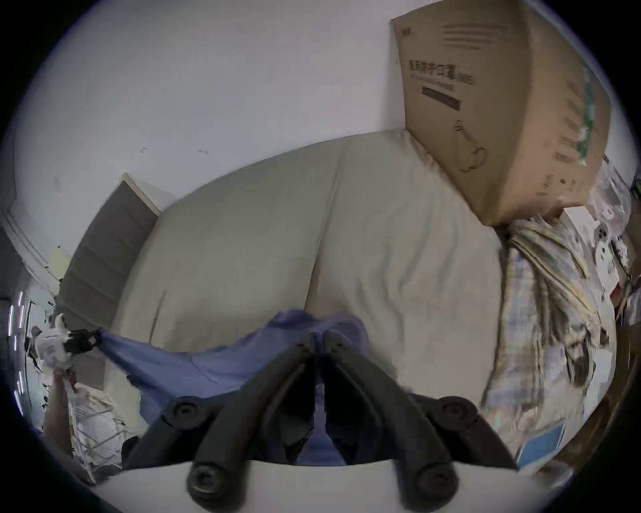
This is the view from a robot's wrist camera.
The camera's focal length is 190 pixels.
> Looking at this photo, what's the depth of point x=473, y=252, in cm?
Approximately 30.0 centimetres.
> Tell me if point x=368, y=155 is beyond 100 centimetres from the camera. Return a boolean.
False
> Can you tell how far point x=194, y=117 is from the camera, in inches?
Approximately 21.8 inches.
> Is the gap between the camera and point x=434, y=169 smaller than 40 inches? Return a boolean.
True
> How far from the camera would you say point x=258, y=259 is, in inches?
Approximately 16.9 inches.
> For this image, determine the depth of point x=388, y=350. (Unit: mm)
Approximately 260 millimetres.
